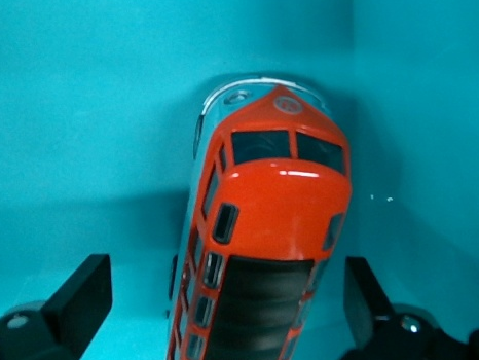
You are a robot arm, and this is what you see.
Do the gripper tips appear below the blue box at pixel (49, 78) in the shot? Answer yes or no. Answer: Yes.
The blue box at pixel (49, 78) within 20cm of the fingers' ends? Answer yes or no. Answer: yes
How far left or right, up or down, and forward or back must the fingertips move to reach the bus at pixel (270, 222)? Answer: The displacement from the fingertips to the bus at pixel (270, 222) in the end-effector frame is 1.4cm to the right, 3.5cm up and 4.3cm back.
